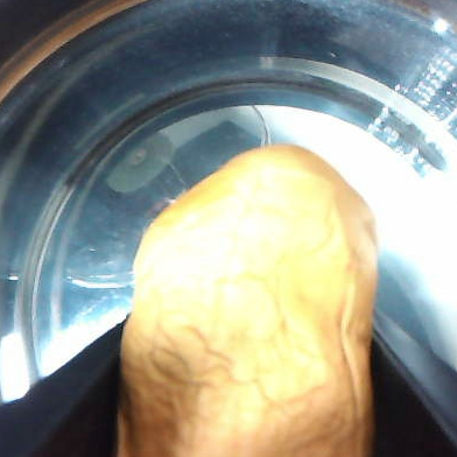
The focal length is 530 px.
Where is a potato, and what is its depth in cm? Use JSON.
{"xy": [250, 315], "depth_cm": 8.5}
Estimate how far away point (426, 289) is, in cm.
15.3
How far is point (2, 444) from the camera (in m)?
0.071
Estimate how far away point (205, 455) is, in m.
0.079
